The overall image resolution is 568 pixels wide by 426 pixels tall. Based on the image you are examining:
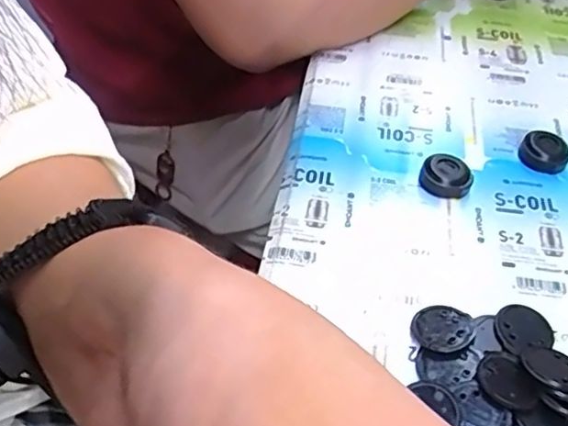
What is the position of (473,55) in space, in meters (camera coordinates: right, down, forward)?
(0.148, -0.123, 0.463)

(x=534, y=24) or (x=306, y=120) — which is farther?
(x=534, y=24)

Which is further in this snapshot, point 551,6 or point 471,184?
point 551,6

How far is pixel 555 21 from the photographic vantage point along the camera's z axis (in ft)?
1.64

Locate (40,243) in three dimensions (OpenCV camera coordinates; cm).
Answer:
(-6.6, 0.8, 17.2)

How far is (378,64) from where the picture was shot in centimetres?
45.0

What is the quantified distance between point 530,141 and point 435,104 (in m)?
0.07

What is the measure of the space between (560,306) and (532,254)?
0.114 feet

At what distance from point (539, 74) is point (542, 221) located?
15.4cm

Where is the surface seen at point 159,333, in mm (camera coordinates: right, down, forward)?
(-22, 22, 111)

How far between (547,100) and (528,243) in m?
0.14

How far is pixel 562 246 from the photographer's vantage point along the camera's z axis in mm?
333

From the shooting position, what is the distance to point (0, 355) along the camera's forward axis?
6.26 inches

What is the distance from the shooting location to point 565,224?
1.123ft

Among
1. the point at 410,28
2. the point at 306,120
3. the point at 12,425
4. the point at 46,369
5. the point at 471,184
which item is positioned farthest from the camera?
the point at 410,28

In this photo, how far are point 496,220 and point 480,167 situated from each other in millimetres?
45

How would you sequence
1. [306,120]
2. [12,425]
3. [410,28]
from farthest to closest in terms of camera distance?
[410,28] > [306,120] > [12,425]

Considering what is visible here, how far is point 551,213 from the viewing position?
0.35m

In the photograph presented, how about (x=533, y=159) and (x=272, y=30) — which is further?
(x=272, y=30)

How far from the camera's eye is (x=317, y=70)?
44.2 cm

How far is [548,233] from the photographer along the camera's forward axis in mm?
339

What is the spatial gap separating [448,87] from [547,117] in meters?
0.07

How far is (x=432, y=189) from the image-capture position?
35.7 cm
